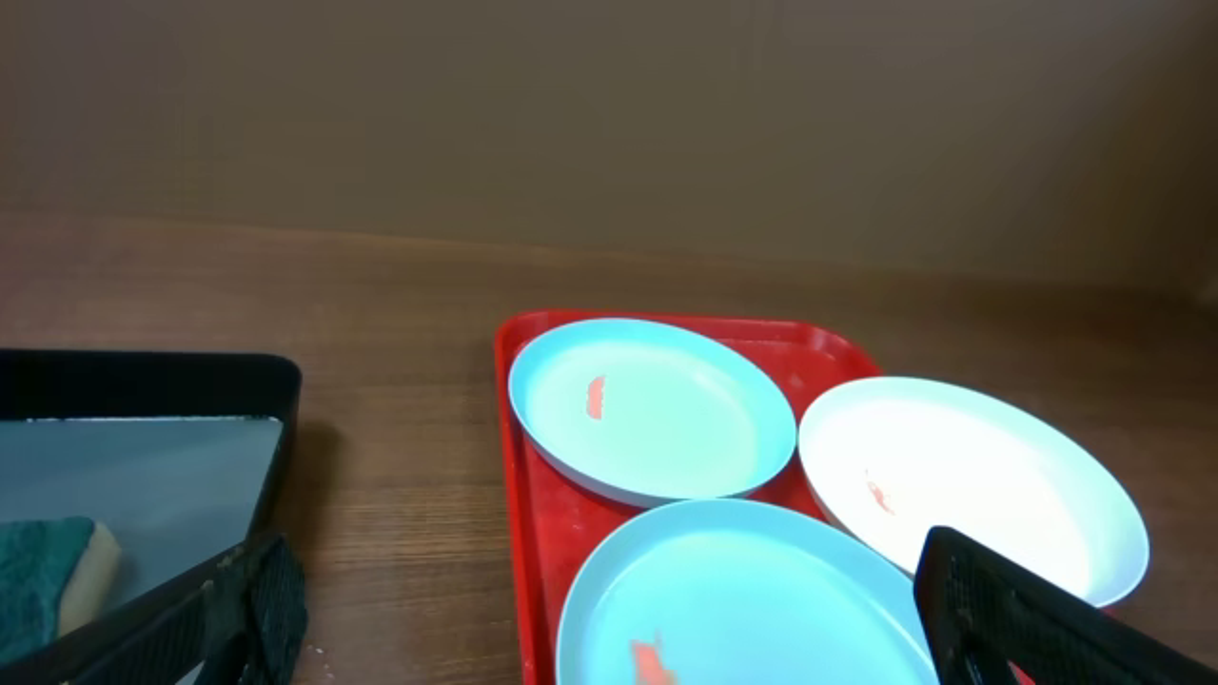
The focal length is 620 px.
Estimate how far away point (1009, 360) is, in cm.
58.1
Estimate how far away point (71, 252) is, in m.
0.474
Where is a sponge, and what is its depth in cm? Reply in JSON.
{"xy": [61, 554], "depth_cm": 23.4}
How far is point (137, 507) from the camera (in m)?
0.287
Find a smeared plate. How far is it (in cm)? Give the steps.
Pixel: (657, 419)
Edges: (509, 386), (795, 444)
Size in pixels = √((795 − 509)² + (444 − 386)²) = 292 px
Physical size ≈ 18.2 cm
Depth = focal length × physical size ÷ size in pixels = 620 × 18.2 ÷ 292 = 38.6 cm
